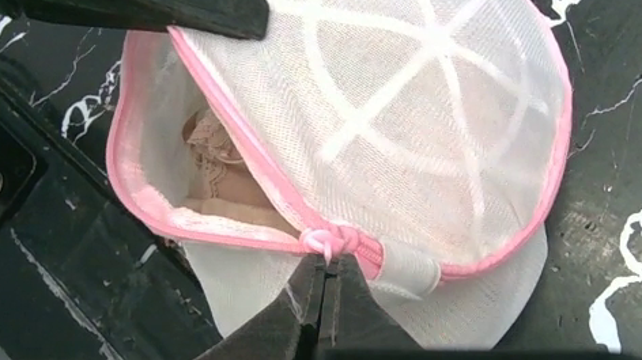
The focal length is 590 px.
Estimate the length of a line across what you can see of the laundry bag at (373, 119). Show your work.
Real span ≈ 16.7 cm
Edge pixels: (118, 104), (569, 131)
Apparent span = sqrt((569 - 118)^2 + (131 - 104)^2) = 452 px
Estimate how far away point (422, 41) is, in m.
0.196
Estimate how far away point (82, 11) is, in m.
0.182
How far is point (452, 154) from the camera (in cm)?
19.6
